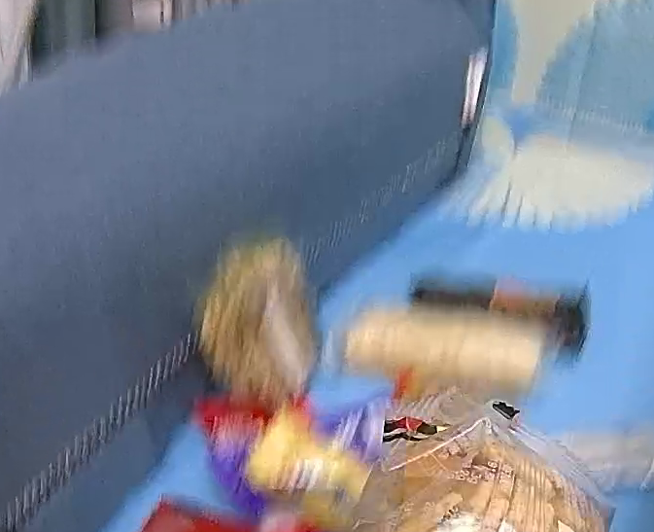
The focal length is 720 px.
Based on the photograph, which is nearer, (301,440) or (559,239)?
(301,440)

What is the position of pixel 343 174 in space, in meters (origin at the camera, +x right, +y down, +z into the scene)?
(0.010, -0.060, 0.478)

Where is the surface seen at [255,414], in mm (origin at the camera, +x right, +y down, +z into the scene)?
(-38, 76, 374)

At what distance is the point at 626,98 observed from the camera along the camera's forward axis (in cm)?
59.1

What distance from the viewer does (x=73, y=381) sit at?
0.323m

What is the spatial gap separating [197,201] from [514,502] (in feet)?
0.904

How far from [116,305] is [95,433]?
61 mm

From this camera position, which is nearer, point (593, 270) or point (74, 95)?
point (74, 95)

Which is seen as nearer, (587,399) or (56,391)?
(56,391)

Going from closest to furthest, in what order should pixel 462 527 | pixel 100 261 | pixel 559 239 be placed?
pixel 462 527
pixel 100 261
pixel 559 239

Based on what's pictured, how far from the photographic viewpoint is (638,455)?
1.105ft

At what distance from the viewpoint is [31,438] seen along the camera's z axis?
303 mm

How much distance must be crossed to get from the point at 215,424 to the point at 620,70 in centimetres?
45.4

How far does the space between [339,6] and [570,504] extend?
44.8 cm

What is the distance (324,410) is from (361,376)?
3.5 cm

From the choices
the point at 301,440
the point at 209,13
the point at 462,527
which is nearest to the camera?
the point at 462,527

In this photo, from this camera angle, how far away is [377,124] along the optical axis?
49.8 centimetres

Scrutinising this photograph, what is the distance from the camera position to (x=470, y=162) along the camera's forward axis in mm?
628

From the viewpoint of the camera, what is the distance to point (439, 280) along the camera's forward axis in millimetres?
449

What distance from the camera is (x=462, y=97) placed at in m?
0.596

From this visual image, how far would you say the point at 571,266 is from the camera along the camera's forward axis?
1.611ft

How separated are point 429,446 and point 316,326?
27.6 centimetres

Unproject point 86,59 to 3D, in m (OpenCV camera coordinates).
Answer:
(-0.131, -0.115, 0.370)
